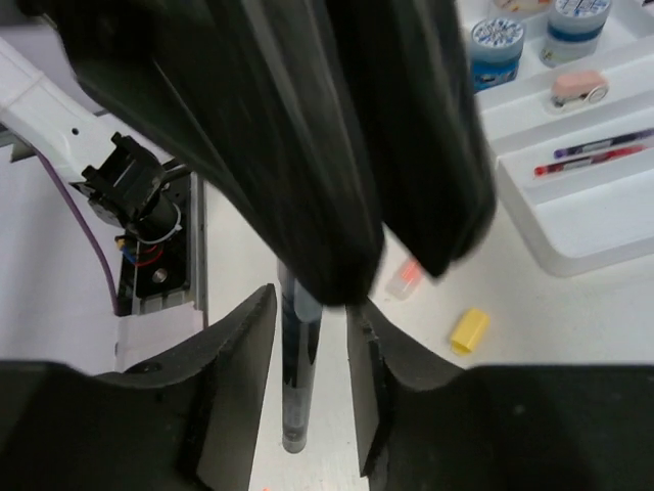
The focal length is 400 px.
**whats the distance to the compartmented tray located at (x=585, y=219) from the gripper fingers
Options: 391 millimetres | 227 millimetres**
391 millimetres

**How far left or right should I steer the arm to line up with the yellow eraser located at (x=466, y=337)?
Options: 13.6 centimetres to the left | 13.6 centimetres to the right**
13.6 centimetres to the right

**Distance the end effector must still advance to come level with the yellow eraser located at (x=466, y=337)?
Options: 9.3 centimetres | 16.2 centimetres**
9.3 centimetres

